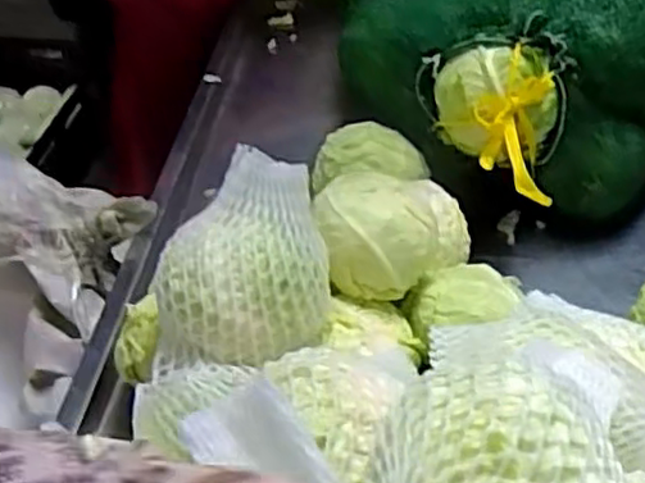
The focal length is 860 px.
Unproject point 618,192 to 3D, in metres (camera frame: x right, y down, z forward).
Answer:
(0.301, -0.050, 0.860)

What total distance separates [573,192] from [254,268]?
0.40 m

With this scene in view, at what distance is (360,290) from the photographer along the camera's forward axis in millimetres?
694

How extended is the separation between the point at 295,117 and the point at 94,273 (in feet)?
1.16

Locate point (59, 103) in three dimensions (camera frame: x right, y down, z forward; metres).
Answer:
(-0.637, -0.336, 2.125)

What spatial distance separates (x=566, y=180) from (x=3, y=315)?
553 mm

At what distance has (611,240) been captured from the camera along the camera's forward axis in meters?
0.89

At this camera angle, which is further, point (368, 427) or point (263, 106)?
point (263, 106)

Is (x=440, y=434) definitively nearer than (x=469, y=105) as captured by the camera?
Yes

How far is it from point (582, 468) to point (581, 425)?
0.070 feet

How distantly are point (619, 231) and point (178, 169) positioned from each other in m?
0.57

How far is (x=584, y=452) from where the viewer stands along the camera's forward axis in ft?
1.38

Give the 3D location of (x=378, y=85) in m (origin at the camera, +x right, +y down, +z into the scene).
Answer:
(0.057, -0.157, 0.859)

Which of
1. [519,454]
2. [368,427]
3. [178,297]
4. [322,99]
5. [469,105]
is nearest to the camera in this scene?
[519,454]

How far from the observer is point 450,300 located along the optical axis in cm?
70.3

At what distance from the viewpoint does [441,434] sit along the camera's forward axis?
1.406ft

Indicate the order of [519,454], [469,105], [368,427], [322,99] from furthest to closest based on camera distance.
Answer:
[322,99]
[469,105]
[368,427]
[519,454]

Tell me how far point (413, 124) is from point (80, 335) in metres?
0.39

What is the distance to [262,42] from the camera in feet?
3.83

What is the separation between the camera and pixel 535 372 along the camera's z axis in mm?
452

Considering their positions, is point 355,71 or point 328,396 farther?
point 355,71

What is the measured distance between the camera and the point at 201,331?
603mm

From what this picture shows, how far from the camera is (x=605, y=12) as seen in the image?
0.80 metres
